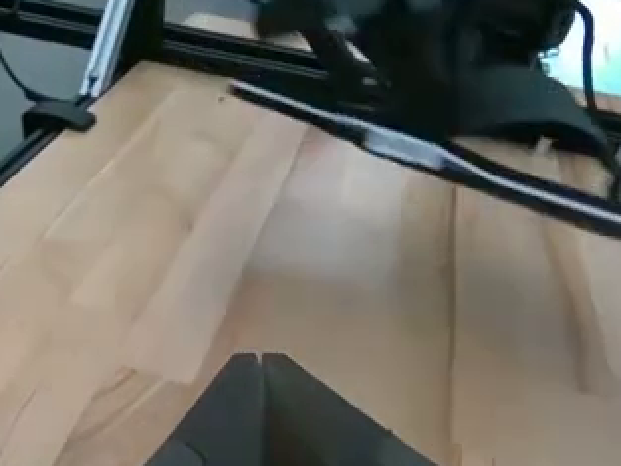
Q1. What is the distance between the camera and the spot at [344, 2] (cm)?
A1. 28.6 cm

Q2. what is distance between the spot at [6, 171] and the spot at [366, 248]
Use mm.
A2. 277 mm

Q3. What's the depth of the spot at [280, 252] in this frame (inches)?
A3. 17.7 in

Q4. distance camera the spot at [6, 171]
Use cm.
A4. 47.0 cm

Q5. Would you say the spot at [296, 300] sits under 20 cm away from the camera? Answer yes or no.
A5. No

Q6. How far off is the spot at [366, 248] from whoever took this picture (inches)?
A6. 18.7 in

